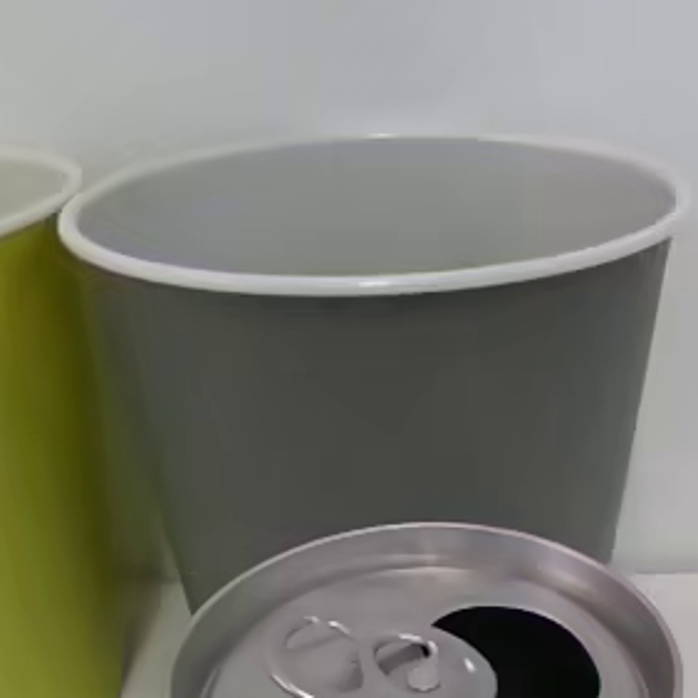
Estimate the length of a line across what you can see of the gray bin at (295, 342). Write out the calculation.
True size ~ 16.9 cm
Edges: (121, 388), (652, 328)
Apparent size = sqrt((652 - 121)**2 + (388 - 328)**2) = 534 px
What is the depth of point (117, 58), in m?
0.407
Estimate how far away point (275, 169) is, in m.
0.410
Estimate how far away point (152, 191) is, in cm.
36.9
